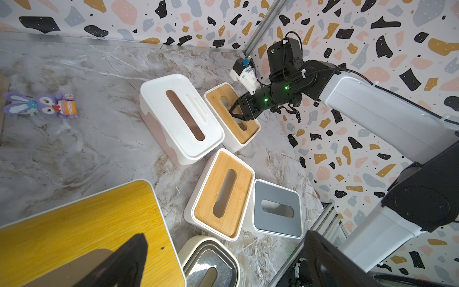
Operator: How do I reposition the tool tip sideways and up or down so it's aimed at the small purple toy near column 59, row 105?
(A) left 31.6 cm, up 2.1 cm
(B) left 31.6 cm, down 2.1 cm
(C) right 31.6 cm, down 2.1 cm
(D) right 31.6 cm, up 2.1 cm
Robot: (A) left 31.6 cm, up 2.1 cm
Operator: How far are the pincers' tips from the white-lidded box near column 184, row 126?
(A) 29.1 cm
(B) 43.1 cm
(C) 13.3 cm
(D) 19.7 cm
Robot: (A) 29.1 cm
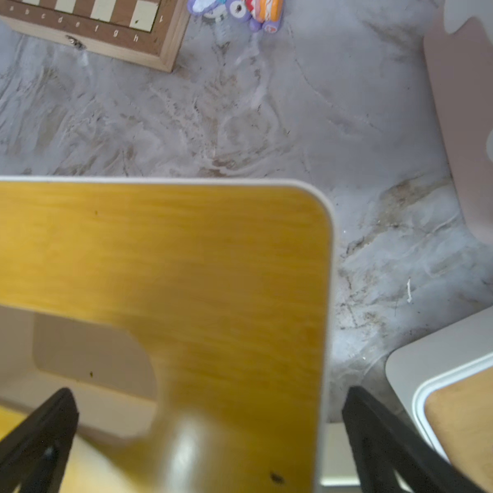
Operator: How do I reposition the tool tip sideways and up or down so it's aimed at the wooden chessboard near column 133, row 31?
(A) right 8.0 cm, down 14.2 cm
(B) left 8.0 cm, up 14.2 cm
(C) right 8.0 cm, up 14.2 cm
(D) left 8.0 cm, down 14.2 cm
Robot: (B) left 8.0 cm, up 14.2 cm
